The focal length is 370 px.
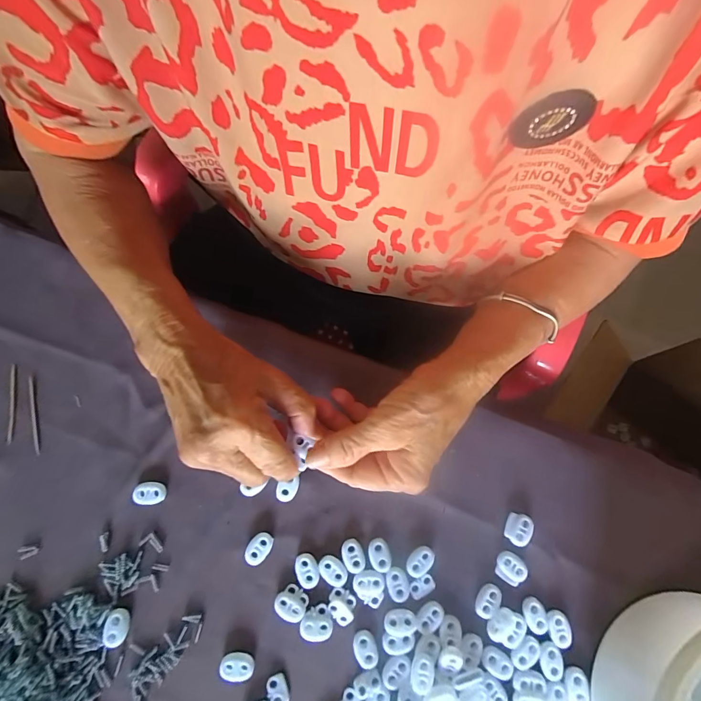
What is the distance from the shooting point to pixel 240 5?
15.9 centimetres

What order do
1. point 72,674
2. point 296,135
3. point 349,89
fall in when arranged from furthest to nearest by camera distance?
point 72,674 > point 296,135 > point 349,89

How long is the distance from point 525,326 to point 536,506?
0.466 ft

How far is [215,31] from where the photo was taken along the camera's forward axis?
0.183m

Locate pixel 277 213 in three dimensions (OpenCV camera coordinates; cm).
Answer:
(-5.4, -10.1, 27.5)

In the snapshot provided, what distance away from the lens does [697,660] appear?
0.653ft

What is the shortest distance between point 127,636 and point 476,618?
0.243 meters

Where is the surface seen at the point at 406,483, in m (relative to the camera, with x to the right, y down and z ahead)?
(0.035, 0.084, 0.236)

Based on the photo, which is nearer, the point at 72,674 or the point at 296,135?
the point at 296,135

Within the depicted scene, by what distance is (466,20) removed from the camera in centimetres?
14.8

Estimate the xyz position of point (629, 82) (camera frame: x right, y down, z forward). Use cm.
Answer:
(12.7, -12.2, 16.9)

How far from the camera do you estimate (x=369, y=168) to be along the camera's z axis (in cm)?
22.5

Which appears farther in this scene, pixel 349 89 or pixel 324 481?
pixel 324 481

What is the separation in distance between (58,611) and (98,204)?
11.08 inches

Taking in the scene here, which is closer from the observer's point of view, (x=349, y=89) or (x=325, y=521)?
(x=349, y=89)

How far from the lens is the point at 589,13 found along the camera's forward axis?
150 mm

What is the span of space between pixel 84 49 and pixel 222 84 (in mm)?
70

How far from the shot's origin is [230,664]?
252 millimetres

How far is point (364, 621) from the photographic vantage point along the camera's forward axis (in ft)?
0.863

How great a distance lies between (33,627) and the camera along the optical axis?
0.254 metres

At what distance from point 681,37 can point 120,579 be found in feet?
1.393

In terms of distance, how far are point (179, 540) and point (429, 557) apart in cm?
18.3

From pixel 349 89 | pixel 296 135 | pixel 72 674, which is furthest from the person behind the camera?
pixel 72 674
